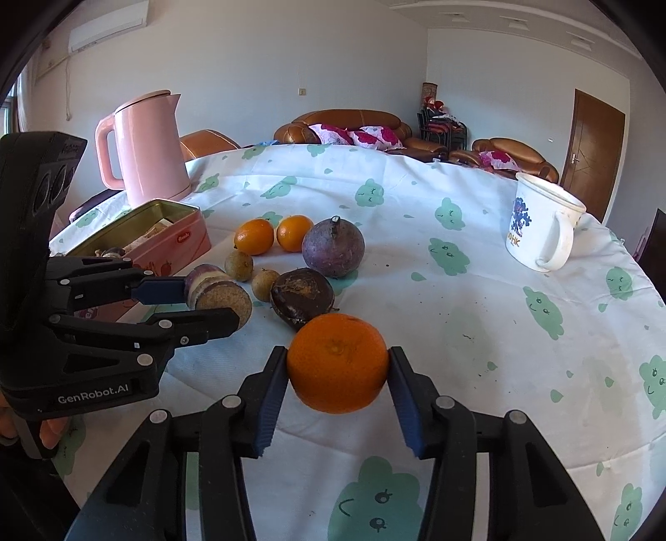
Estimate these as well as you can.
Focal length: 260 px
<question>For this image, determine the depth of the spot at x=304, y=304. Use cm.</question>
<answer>16.5</answer>
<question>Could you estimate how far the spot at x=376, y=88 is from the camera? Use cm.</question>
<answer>279.0</answer>
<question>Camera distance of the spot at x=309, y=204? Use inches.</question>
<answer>13.4</answer>
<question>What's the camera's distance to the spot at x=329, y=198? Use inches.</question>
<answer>13.7</answer>
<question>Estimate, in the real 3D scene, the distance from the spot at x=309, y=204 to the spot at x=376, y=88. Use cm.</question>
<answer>369.2</answer>
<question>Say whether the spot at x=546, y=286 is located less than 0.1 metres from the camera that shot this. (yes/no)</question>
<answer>no</answer>
